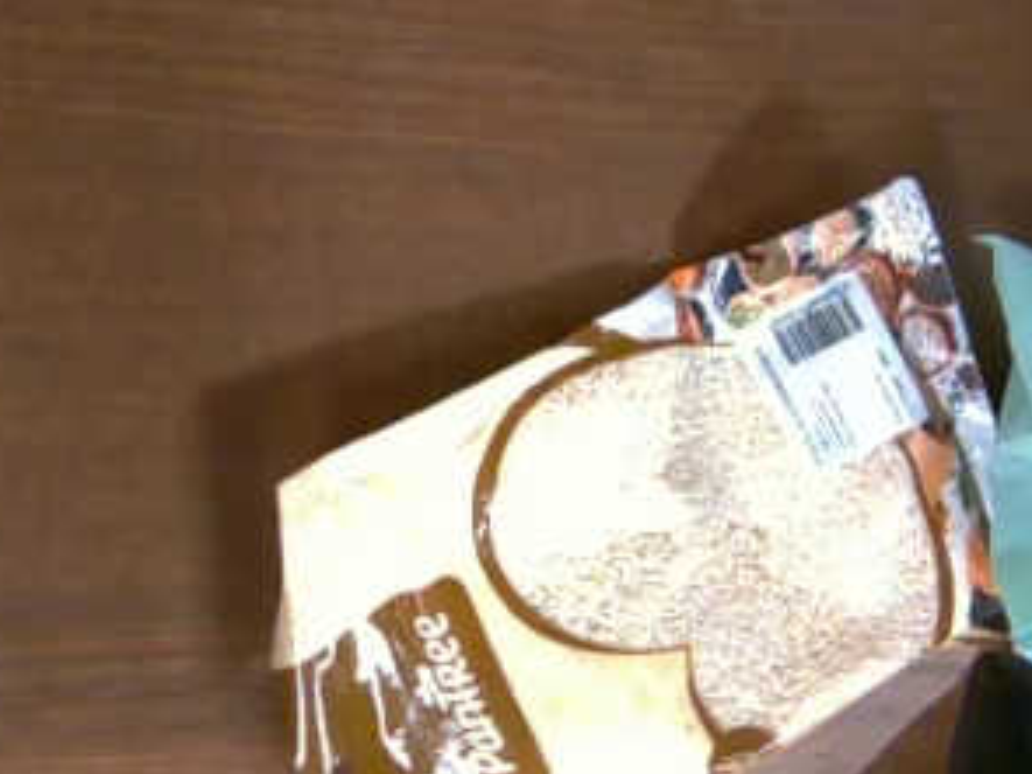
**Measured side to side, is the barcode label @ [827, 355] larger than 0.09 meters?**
no

